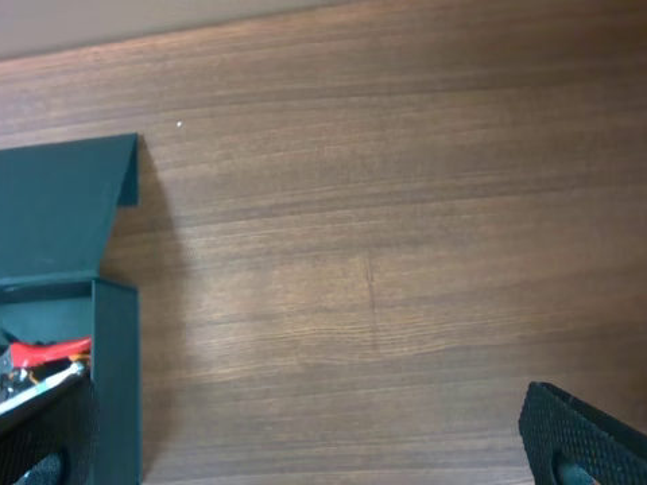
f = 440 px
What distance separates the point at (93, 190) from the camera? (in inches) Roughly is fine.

The camera is 16 inches from the point at (93, 190).

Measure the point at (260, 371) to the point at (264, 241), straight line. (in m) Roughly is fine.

It comes to 0.12 meters.

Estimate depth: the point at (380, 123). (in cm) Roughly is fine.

Depth: 46 centimeters.

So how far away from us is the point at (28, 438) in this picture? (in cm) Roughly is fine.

Around 7 centimeters.

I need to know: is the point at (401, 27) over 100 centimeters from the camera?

No

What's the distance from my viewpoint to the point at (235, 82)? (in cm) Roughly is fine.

Estimated at 47 centimeters.

